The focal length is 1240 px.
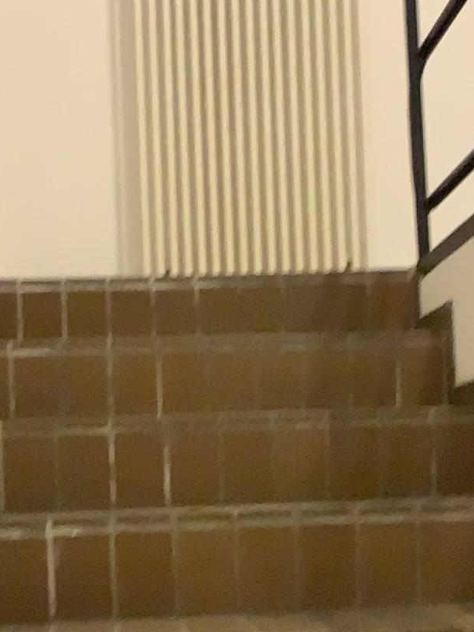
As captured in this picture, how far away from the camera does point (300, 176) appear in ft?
13.7

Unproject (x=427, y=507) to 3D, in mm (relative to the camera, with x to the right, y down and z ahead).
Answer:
(341, 341, 2194)

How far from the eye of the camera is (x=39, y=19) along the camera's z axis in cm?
435

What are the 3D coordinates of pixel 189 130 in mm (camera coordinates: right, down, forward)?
(-157, -619, 4227)

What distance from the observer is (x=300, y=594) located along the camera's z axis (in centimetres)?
205

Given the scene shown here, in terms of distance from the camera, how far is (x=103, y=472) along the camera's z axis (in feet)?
7.64

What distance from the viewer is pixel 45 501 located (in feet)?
7.31

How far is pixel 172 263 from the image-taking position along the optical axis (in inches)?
163

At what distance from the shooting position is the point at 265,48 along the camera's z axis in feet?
14.0

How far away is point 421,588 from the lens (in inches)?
81.9

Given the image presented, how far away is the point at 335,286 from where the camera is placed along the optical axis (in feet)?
10.4

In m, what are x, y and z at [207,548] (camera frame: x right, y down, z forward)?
(-0.05, 0.40, 2.10)

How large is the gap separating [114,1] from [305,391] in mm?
2142
